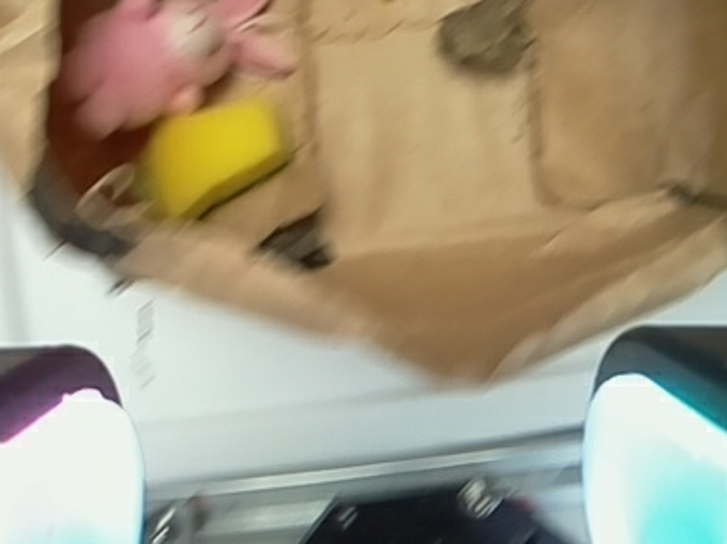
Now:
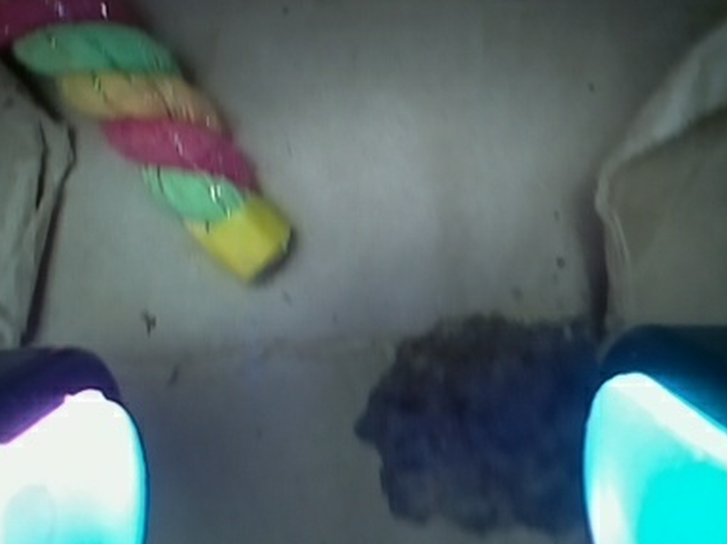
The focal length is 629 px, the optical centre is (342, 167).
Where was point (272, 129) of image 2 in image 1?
out of view
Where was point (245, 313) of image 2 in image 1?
[388, 9]
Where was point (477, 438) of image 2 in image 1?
[478, 21]
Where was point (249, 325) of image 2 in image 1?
[390, 13]
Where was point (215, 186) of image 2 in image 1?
out of view
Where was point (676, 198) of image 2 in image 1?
out of view
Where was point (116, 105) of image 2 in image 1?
out of view
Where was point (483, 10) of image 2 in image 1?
out of view
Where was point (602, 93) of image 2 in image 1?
out of view
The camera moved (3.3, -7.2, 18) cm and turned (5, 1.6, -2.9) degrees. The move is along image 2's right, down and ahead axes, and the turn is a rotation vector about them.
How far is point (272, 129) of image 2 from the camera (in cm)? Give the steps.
Match in image 1: out of view, so can't triangulate
Estimated depth ≈ 11.4 cm
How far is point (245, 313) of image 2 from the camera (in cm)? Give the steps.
Match in image 1: (388, 9)
Lens distortion: small
Without the rotation = (388, 9) rotated by (-5, -1.6, 2.9) degrees = (376, 68)
Disparity in y = 68 - 313 = -245 px
Pixels from centre = 68 - 167 = -99 px
Depth = (focal length * move down - pixels from centre * move ahead) / disparity = (629 * (-7.2) - (-99) * 18) / (-245) = (-4528.8 - (-1782)) / (-245) = -2746.8 / (-245) = 11.2 cm
